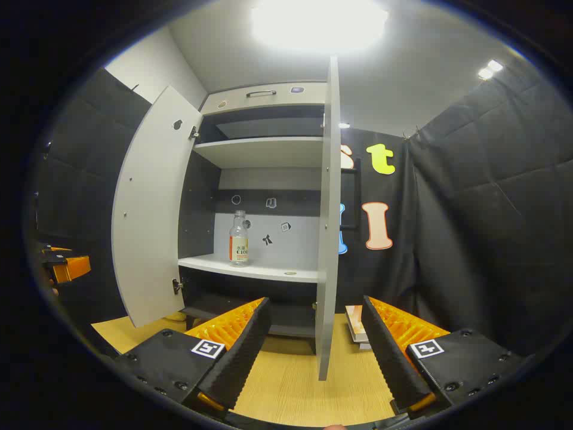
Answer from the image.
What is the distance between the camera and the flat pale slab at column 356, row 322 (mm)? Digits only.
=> 535
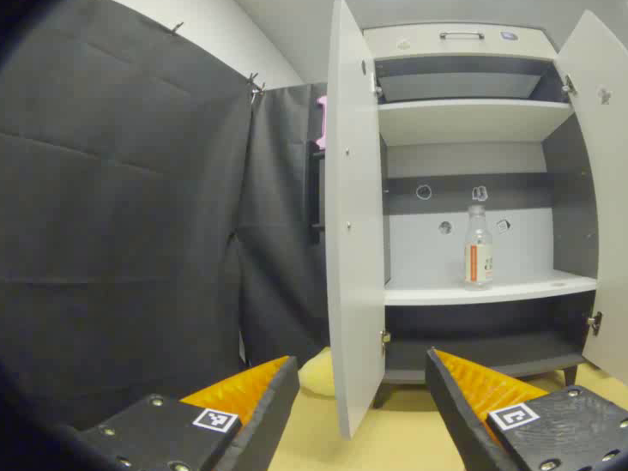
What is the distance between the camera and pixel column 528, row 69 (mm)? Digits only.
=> 426
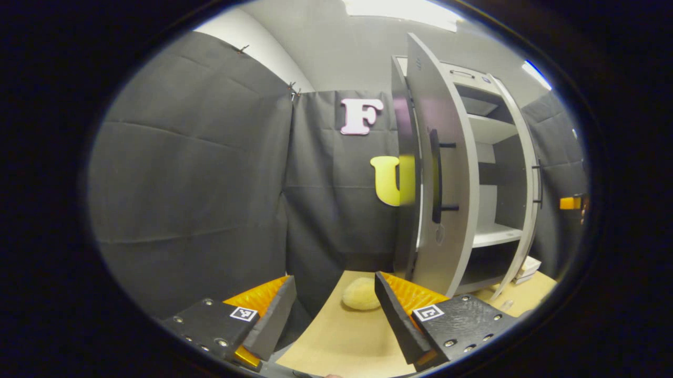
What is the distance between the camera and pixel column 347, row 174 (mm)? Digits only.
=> 941
